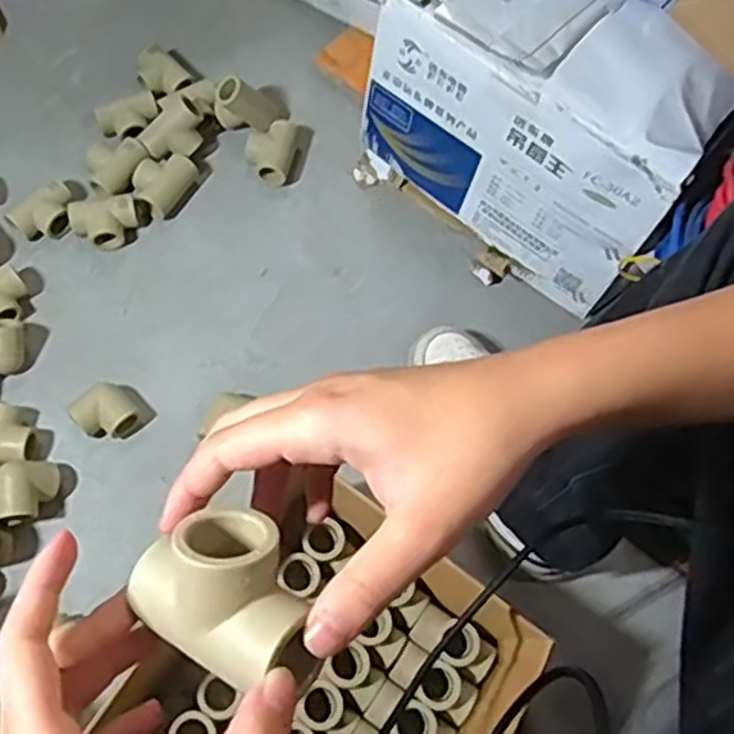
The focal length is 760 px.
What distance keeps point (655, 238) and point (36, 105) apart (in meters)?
0.645

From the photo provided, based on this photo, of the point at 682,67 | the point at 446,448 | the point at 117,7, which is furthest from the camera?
the point at 117,7

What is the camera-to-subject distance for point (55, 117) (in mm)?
803

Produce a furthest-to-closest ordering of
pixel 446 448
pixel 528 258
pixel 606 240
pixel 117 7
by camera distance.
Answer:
pixel 117 7, pixel 528 258, pixel 606 240, pixel 446 448

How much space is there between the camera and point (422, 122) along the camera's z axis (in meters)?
0.697

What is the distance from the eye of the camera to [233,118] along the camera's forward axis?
79.5 centimetres

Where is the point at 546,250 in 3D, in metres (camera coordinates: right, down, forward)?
(0.163, -0.107, 0.710)

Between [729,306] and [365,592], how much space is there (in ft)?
0.487

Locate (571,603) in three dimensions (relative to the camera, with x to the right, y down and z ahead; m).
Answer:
(0.173, 0.201, 0.669)

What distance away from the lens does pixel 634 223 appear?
62.6 centimetres

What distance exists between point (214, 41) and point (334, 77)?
6.29 inches

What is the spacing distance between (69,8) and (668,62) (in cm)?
65.4

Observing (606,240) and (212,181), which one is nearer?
(606,240)

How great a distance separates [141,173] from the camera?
0.760m

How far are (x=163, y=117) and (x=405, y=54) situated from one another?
0.857 ft

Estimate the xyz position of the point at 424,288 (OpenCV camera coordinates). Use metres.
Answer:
(0.058, -0.080, 0.781)

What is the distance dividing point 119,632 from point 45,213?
581 millimetres

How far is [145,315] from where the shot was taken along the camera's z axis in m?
0.725

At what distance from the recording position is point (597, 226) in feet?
2.129

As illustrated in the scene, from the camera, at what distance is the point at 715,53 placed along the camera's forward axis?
602 millimetres

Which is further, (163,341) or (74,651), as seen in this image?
(163,341)

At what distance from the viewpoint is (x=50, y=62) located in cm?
82.7

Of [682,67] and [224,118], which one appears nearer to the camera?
[682,67]
